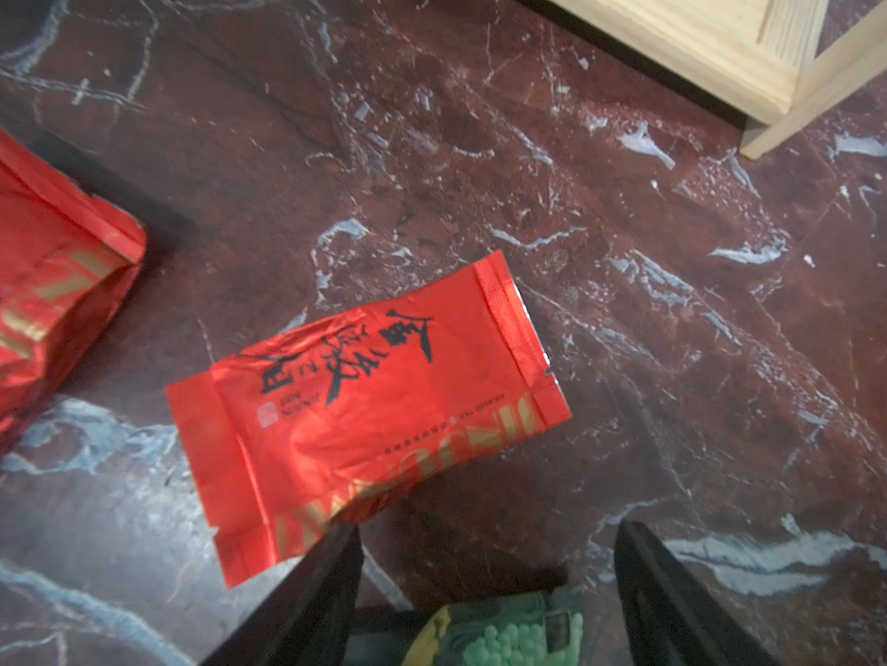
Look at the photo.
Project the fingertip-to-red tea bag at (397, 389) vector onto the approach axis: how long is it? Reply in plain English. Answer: I'd say 2.4 centimeters.
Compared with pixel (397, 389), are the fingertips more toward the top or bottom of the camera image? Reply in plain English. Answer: The fingertips are closer to the bottom edge than pixel (397, 389).
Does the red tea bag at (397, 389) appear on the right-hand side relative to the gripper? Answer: No
